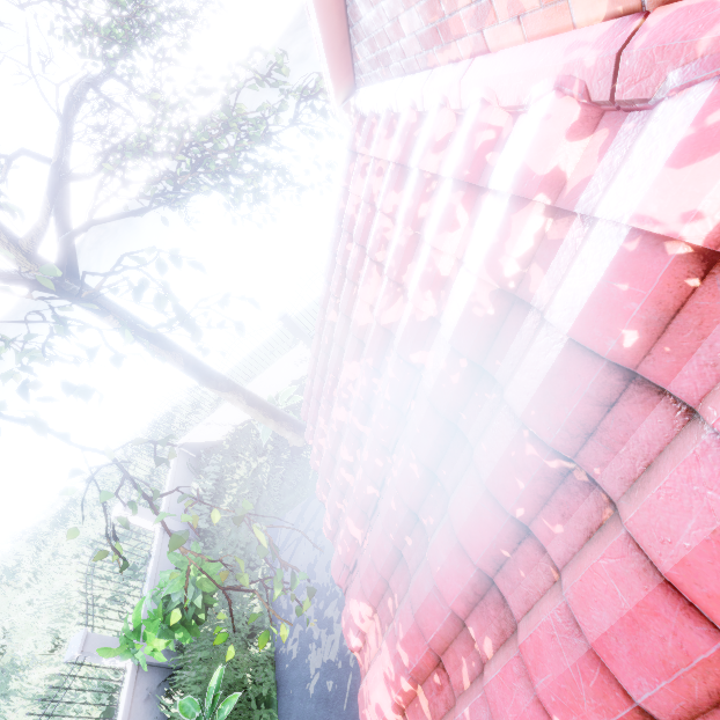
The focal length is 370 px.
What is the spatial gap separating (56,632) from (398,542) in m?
15.1

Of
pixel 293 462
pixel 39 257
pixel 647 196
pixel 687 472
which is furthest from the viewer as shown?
pixel 293 462

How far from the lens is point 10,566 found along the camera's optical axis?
1842 cm

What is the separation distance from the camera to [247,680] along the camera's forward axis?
7.65 meters

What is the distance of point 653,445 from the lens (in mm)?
1187

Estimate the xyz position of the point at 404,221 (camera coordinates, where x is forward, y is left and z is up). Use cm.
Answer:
(281, -34, 105)

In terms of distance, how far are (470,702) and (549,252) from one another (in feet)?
7.34

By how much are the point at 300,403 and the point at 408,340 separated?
412 inches

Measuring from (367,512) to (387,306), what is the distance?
75.2 inches

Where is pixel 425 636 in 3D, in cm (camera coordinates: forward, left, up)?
(228, -40, -169)

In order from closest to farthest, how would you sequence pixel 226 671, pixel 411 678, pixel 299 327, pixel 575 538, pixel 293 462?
pixel 575 538, pixel 411 678, pixel 226 671, pixel 293 462, pixel 299 327

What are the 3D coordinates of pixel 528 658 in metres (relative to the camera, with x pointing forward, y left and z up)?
(1.51, -0.68, -1.21)

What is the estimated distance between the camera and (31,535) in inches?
734

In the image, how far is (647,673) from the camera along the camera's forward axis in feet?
3.63

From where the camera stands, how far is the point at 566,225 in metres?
1.56

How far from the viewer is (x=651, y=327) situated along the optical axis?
1185 millimetres

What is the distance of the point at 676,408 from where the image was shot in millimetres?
1141

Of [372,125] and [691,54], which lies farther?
[372,125]

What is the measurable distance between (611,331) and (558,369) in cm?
24

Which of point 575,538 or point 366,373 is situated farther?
point 366,373

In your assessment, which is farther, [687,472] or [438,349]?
[438,349]

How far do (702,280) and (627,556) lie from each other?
0.87 m

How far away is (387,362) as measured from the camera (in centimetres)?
321
